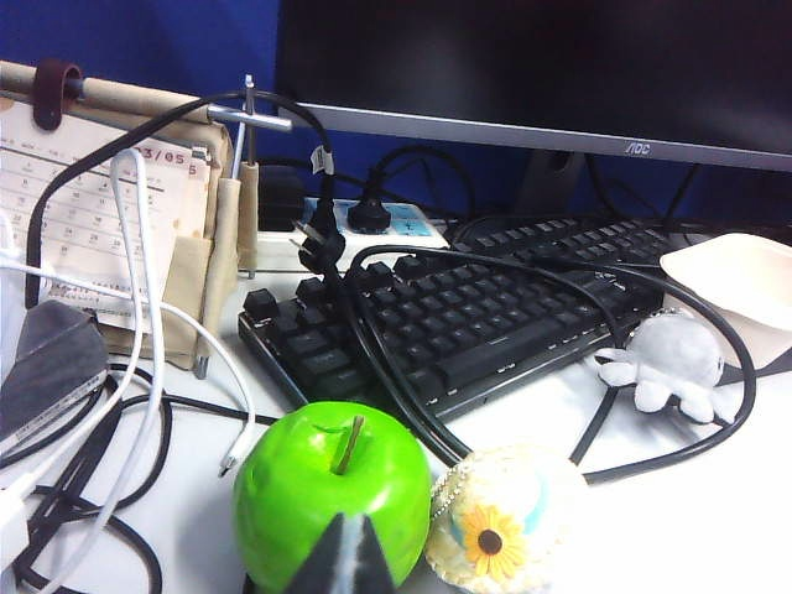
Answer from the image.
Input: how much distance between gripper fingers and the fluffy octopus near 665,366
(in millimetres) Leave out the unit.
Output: 312
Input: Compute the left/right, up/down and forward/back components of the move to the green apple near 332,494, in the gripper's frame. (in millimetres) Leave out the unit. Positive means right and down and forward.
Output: -19, 82, 80
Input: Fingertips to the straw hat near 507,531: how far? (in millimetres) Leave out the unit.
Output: 145
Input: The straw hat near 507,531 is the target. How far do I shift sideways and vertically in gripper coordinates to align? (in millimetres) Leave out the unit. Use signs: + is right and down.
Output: 48, 108
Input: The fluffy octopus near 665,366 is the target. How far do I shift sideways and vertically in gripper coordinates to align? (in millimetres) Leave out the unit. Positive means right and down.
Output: 170, 131
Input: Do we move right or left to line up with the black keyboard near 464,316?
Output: right
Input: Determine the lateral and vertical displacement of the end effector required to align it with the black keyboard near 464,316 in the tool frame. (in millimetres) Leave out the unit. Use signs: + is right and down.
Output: 47, 122
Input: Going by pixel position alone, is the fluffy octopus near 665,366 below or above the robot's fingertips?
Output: above
